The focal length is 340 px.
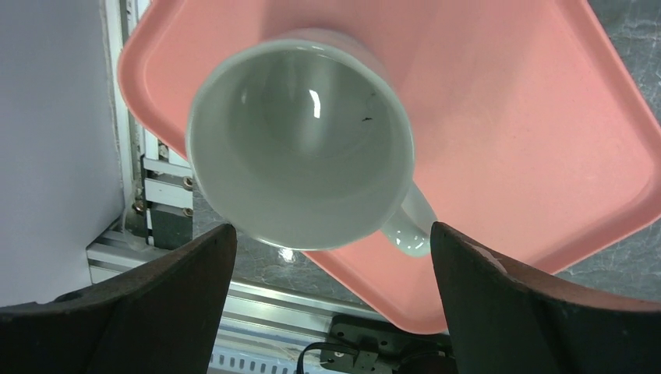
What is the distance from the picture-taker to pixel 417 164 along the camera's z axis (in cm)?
22.3

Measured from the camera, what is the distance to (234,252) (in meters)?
0.148

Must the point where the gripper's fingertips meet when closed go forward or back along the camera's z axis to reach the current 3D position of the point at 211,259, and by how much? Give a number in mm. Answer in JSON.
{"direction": "back", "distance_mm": 29}

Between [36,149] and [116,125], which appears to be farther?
[116,125]

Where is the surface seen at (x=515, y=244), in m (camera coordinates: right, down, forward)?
(0.134, 0.042, 0.249)

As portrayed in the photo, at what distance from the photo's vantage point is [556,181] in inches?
8.76

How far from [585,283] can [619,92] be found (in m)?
0.155

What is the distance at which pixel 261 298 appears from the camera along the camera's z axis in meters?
0.295

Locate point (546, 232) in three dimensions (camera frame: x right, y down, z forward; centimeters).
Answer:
(15.2, 3.2, 24.3)

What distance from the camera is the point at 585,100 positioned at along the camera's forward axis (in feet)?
0.643

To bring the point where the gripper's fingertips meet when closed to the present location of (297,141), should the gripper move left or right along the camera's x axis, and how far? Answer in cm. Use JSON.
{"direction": "left", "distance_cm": 2.1}

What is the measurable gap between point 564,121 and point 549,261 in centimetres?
10.8

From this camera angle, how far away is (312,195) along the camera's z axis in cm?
17.5

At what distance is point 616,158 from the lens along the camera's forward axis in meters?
0.212

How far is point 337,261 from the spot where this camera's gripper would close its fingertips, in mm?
122

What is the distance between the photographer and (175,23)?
18.9 cm

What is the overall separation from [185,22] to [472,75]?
0.546ft

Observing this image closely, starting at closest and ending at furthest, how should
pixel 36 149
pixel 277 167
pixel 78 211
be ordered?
pixel 277 167 < pixel 36 149 < pixel 78 211

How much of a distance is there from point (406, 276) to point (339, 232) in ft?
0.472

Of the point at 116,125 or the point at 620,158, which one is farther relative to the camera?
the point at 116,125

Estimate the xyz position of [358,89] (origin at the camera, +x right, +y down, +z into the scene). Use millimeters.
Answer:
(12, -55, 187)

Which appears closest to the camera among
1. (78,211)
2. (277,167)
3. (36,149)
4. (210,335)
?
(210,335)

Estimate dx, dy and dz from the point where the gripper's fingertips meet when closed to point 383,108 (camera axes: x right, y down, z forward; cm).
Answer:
(2.9, -6.3, 3.9)

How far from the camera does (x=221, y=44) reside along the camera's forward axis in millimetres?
193

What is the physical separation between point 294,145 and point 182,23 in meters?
0.092

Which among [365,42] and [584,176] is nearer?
[365,42]

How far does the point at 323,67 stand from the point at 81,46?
0.167 metres
